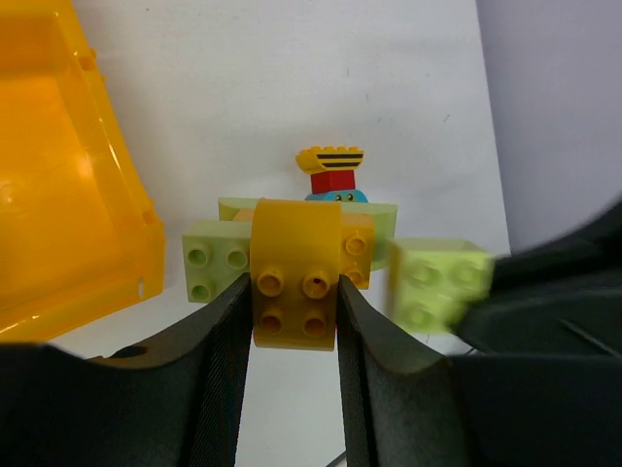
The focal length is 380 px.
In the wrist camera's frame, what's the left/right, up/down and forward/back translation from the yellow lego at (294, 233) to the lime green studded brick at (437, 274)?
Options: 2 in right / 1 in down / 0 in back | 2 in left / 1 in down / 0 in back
2 in right / 1 in down / 0 in back
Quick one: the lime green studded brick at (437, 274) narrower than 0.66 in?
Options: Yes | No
No
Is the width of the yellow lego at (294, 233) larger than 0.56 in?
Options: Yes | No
Yes
